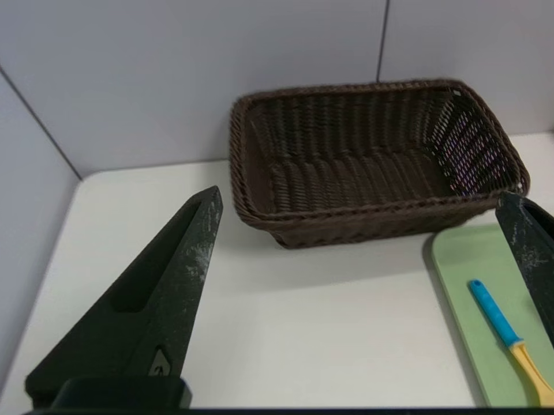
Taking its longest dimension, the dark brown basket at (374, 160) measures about 0.302 m.
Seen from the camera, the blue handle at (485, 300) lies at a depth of 0.388 m.
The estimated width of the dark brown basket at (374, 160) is 0.191 m.
